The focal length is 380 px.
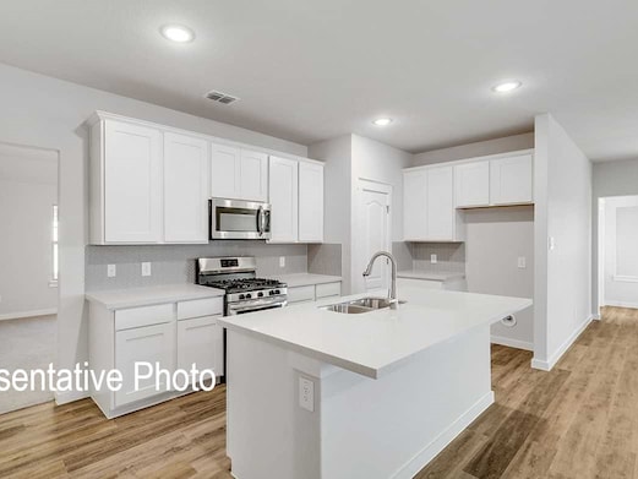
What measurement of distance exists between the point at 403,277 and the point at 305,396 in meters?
3.69

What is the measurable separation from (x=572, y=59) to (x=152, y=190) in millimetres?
3388

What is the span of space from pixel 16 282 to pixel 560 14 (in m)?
7.93

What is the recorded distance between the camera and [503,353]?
461 centimetres

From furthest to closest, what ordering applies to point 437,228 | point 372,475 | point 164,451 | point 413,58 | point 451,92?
1. point 437,228
2. point 451,92
3. point 413,58
4. point 164,451
5. point 372,475

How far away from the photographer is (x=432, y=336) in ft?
5.81

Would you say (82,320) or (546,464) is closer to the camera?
(546,464)

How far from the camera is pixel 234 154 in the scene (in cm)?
380

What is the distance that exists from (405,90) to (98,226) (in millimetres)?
2847

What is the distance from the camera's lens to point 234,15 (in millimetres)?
2166

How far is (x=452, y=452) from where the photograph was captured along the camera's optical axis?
246 cm

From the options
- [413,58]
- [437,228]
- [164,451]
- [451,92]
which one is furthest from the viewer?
[437,228]

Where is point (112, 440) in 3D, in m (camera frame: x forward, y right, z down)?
(2.43, -1.39, 1.35)

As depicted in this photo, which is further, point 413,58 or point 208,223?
point 208,223

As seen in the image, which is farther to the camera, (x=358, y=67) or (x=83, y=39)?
(x=358, y=67)

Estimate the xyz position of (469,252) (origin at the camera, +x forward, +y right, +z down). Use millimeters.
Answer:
(5270, 2032, 182)

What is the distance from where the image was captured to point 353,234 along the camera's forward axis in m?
4.62

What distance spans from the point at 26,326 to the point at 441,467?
619 cm

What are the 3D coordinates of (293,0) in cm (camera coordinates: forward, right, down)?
(205, -15, -131)

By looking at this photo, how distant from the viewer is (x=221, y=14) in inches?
84.5

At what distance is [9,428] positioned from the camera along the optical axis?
253cm

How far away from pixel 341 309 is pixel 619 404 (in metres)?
2.56

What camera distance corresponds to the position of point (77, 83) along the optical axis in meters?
3.00
